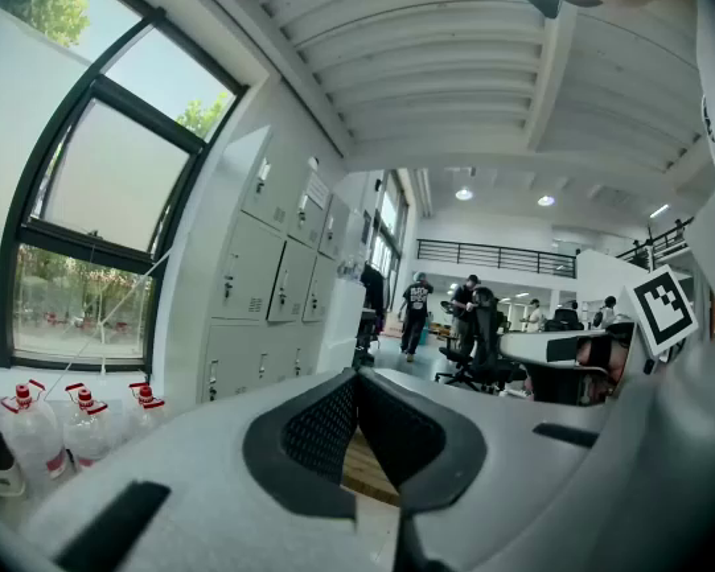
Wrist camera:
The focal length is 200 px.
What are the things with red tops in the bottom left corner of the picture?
They are large clear plastic bottles with red caps and handles.
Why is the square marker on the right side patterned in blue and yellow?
The marker is actually patterned in black and white, not blue and yellow.
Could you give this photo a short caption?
A gripper's view of a busy, bright workspace
Which is nearer to us in this shot, pixel column 427, row 130 or the lockers at column 280, row 284?
The lockers at column 280, row 284 are nearer.
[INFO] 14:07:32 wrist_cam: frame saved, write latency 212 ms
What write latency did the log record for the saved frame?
212 ms
Distance of pixel column 336, row 411 from the lens?
Its depth is about 85mm.
